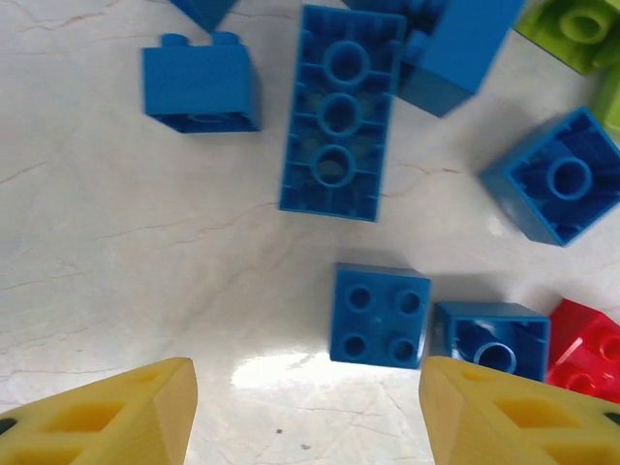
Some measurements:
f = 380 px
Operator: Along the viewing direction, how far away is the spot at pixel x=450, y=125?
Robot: Close to 13.9cm.
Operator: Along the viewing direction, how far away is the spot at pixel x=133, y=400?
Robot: Close to 6.9cm.
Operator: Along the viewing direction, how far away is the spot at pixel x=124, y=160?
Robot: Close to 14.3cm.
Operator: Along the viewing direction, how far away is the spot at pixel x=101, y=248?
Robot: Close to 14.6cm.
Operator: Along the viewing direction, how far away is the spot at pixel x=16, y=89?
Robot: Close to 14.2cm.
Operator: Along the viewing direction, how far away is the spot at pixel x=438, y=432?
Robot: Close to 8.3cm.
